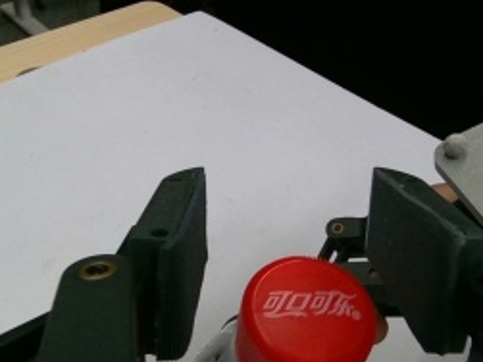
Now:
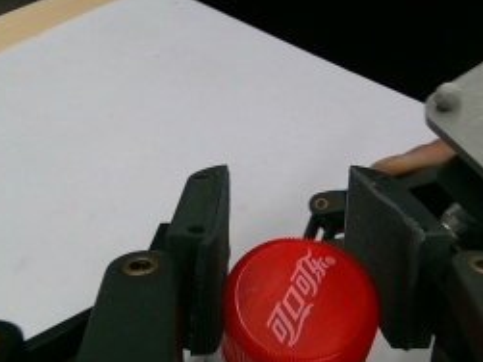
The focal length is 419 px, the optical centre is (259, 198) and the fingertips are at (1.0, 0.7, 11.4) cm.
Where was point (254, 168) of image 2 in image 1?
[276, 192]
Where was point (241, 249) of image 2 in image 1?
[259, 264]
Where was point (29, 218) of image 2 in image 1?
[61, 222]
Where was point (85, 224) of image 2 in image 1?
[112, 232]
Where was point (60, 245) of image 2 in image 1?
[87, 249]
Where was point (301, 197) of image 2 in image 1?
[319, 221]
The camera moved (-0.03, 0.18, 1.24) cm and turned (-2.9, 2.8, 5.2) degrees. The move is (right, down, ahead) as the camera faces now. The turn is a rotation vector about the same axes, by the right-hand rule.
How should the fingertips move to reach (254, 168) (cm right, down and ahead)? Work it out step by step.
Same point in image 1: (276, 192)
Lens distortion: small
Corrected for the turn = (276, 192) rotated by (2.9, -2.8, -5.2) degrees = (254, 170)
Parallax in y = 170 − 168 = 2 px, too small to triangulate
Depth ≈ 37.5 cm
Right of the camera = (x − centre x) × depth / focal length = (254 − 259) × 37.5 / 419 = -0.4 cm
Down from the camera = (y − centre y) × depth / focal length = (168 − 198) × 37.5 / 419 = -2.7 cm
Offset = (right, down, depth) − fingertips = (-0.4, -2.7, 37.5) − (1.0, 0.7, 11.4) = (-1.4, -3.4, 26.1) cm
Would the fingertips close on that exact spot? no
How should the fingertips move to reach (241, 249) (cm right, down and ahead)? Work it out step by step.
Same point in image 1: (259, 264)
Lens distortion: small
Corrected for the turn = (259, 264) rotated by (2.9, -2.8, -5.2) degrees = (244, 243)
Parallax in y = 243 − 249 = -6 px, too small to triangulate
Depth ≈ 32.2 cm
Right of the camera = (x − centre x) × depth / focal length = (241 − 259) × 32.2 / 419 = -1.4 cm
Down from the camera = (y − centre y) × depth / focal length = (249 − 198) × 32.2 / 419 = 3.9 cm
Offset = (right, down, depth) − fingertips = (-1.4, 3.9, 32.2) − (1.0, 0.7, 11.4) = (-2.4, 3.2, 20.8) cm
Would the fingertips close on that exact spot? no
